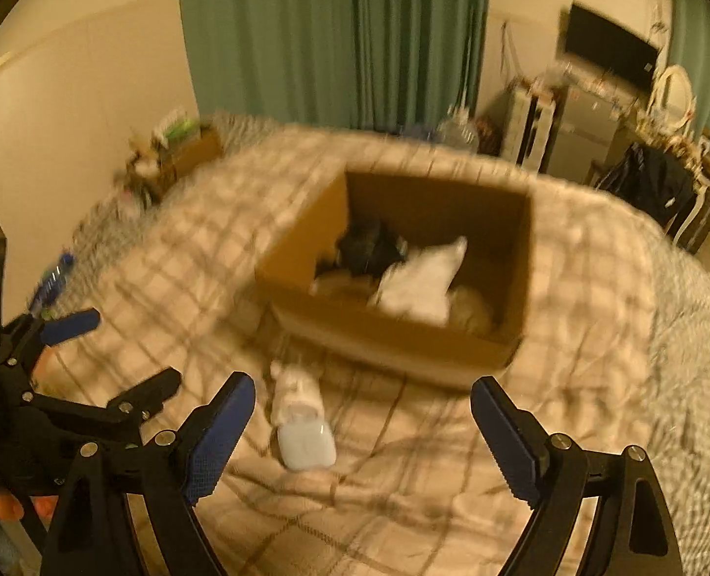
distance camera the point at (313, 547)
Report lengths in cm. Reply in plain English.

That's 15.4 cm.

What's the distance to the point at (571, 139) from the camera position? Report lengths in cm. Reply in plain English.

Roughly 136.6 cm from the viewpoint.

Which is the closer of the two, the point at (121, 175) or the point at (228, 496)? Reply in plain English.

Looks like the point at (228, 496).

